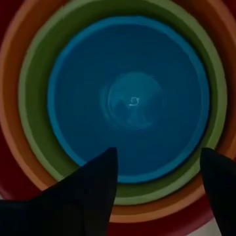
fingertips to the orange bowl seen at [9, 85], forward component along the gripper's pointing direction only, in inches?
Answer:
4.0 inches.
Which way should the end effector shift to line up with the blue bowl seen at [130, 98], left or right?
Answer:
Left.
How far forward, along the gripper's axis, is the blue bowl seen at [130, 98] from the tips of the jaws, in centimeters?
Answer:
13.2 centimeters.
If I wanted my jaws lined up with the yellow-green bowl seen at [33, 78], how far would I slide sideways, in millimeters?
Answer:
Left 114 millimeters.
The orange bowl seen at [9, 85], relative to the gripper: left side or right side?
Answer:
Left.
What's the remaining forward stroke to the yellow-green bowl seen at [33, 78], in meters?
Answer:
0.112 meters.
